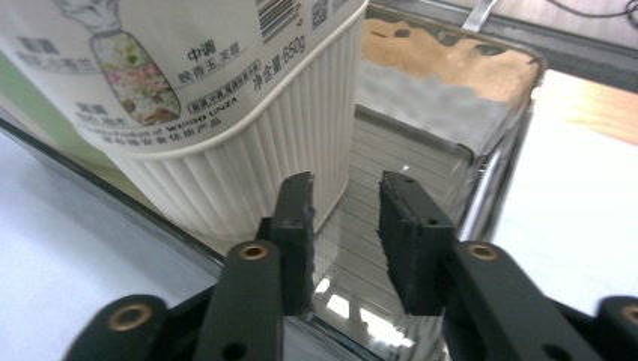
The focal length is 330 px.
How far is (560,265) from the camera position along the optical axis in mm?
174

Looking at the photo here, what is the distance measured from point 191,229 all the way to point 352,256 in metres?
0.097

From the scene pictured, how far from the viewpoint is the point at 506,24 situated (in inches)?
51.26

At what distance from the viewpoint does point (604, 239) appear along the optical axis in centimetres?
18.1

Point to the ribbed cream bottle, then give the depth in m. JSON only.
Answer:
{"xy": [226, 113], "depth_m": 0.070}

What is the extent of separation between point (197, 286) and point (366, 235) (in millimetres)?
95

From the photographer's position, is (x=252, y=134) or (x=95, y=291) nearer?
(x=252, y=134)

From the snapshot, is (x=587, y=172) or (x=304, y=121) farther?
(x=587, y=172)

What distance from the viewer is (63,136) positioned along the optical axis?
0.118 m

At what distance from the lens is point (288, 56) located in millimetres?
80

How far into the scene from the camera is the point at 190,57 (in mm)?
56

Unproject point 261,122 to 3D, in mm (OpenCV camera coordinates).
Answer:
(-14, -15, 83)

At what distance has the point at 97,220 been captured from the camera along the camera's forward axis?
7.65 inches

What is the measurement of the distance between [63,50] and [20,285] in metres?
0.192

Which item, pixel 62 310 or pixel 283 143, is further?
pixel 62 310

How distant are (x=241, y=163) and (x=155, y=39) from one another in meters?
0.038

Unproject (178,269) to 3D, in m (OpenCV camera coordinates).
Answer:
(-0.076, 0.049, 0.177)

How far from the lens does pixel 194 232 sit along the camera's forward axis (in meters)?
0.108
